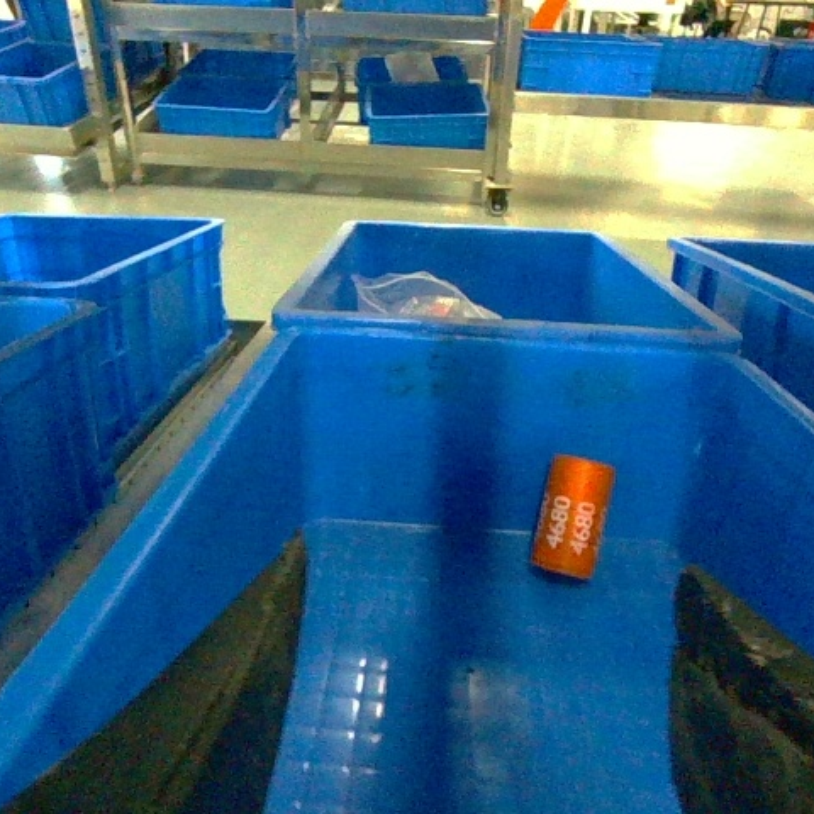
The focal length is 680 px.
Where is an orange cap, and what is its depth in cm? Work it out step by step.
Pixel: (574, 518)
Edge pixels: (560, 576), (585, 458)
Apparent span = √((585 − 560)² + (576 − 458)²) = 121 px
Real span ≈ 8.2 cm
Depth = focal length × real span / apparent span = 680 × 8.2 / 121 = 46.1 cm
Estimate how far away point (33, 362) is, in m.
0.443
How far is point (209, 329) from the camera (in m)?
0.882
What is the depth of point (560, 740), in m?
0.363
